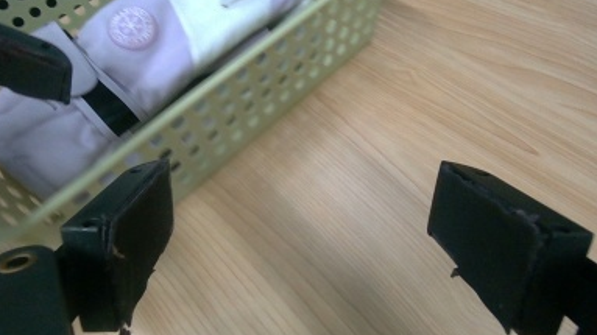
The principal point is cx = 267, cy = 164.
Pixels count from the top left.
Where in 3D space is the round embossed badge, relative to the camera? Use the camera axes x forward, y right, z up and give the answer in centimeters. (21.8, -8.8, 8.8)
